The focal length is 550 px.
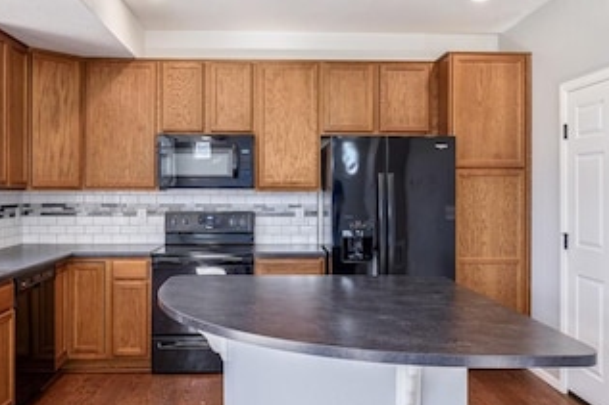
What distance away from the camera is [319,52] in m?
4.50

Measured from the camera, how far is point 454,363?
149cm

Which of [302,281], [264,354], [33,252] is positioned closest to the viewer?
[264,354]

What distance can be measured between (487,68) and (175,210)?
2.67 meters

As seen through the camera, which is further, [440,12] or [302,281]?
[440,12]

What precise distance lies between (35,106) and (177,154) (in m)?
1.06

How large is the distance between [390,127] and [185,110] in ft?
5.37

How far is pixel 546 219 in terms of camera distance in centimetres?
391

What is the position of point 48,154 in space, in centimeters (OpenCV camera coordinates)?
(-189, -36, 399)

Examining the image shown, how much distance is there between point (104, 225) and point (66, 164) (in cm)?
63

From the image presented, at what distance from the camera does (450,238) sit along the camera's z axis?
3961 millimetres

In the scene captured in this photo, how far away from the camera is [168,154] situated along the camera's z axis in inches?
163

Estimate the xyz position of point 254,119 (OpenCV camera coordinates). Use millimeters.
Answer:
(-400, -657, 4326)

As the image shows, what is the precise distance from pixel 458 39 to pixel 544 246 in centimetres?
183

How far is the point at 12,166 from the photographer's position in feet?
12.0

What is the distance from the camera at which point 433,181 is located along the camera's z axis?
394 centimetres

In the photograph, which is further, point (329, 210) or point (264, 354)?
point (329, 210)

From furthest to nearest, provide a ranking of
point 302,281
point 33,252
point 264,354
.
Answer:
point 33,252 > point 302,281 > point 264,354

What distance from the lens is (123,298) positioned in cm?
389

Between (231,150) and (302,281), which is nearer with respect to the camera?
(302,281)

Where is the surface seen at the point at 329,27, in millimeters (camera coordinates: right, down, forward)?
(193, -1393, 4358)

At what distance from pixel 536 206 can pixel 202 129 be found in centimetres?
257

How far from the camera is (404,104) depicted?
14.5 feet
